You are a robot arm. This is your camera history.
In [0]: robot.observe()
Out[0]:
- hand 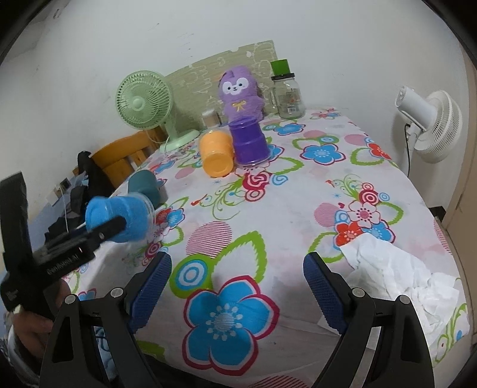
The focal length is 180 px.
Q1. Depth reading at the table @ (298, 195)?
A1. 22.6 centimetres

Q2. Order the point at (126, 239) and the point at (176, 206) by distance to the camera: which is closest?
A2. The point at (126, 239)

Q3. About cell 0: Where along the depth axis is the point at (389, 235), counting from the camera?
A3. 13.4 centimetres

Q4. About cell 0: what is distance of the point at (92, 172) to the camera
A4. 80.7 centimetres

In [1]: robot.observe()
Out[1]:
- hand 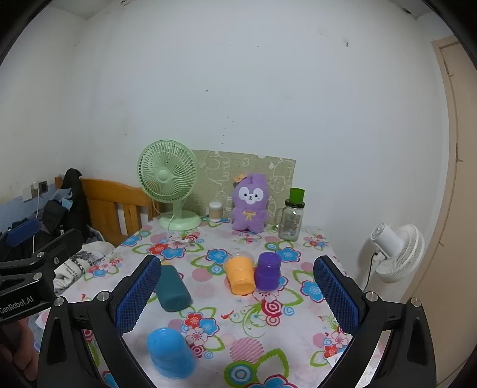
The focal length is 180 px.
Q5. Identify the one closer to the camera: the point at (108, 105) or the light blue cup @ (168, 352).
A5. The light blue cup @ (168, 352)

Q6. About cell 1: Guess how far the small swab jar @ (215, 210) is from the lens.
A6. 74.7 centimetres

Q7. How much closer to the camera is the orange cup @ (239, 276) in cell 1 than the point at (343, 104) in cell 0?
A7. 15.9 centimetres

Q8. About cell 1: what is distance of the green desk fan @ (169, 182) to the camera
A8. 56.0 centimetres

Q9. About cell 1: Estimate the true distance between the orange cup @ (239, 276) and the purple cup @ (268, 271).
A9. 6.3 centimetres

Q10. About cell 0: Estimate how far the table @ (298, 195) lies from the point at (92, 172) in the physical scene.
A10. 110.2 centimetres

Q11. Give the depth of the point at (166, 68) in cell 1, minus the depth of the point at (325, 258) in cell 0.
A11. 47.1 centimetres

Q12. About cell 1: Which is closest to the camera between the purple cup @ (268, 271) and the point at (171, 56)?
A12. The purple cup @ (268, 271)

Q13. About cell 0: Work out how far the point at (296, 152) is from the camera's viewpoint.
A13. 31.4 centimetres

